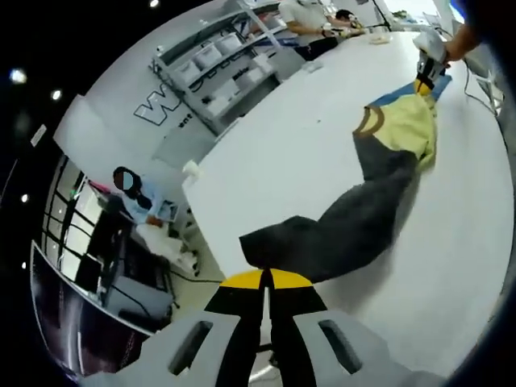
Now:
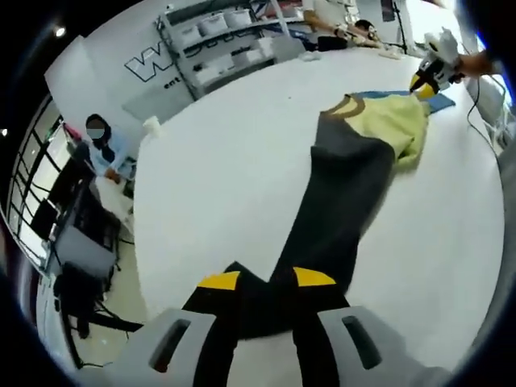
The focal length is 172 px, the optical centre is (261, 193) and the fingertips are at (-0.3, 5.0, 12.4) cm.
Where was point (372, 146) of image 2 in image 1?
[400, 157]
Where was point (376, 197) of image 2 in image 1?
[407, 204]
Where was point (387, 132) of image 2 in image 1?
[408, 140]
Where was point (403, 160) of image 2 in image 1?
[423, 161]
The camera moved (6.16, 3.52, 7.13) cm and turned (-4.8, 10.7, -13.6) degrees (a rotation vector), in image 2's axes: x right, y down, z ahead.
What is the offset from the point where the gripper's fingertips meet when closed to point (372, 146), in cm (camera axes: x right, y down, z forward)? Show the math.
Match in image 1: (400, 157)
Lens distortion: too large to triangulate
Estimated depth ~ 16.7 cm
Right of the camera ~ 13.2 cm
Down from the camera ~ -5.6 cm
Offset = (right, down, depth) - fingertips = (13.2, -5.6, 16.7) - (-0.3, 5.0, 12.4) = (13.5, -10.6, 4.3) cm
Would the fingertips close on that exact spot? no
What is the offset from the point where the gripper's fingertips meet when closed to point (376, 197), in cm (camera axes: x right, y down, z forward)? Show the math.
Match in image 1: (407, 204)
Lens distortion: too large to triangulate
Estimated depth ~ 15.2 cm
Right of the camera ~ 12.1 cm
Down from the camera ~ 0.5 cm
Offset = (right, down, depth) - fingertips = (12.1, 0.5, 15.2) - (-0.3, 5.0, 12.4) = (12.4, -4.5, 2.8) cm
Would the fingertips close on that exact spot? no
